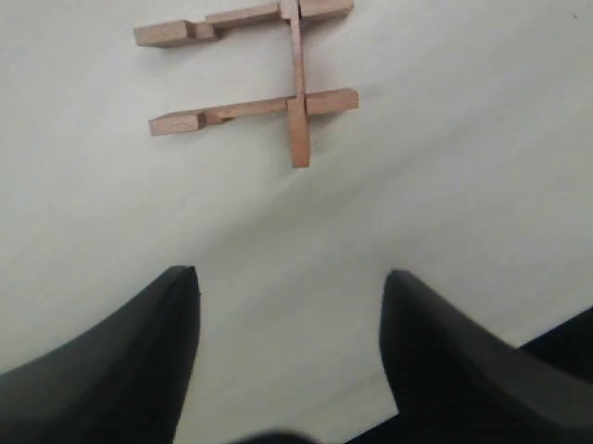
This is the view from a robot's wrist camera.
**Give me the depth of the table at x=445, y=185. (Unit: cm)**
18.9 centimeters or so.

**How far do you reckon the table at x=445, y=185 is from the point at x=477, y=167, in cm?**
Around 1.4 centimeters.

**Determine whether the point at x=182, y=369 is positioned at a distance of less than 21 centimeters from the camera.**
yes

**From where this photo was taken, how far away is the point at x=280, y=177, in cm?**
Somewhere near 19.1 centimeters.

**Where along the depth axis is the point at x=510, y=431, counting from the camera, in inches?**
2.2 inches or so.

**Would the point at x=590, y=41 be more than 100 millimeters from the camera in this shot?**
yes

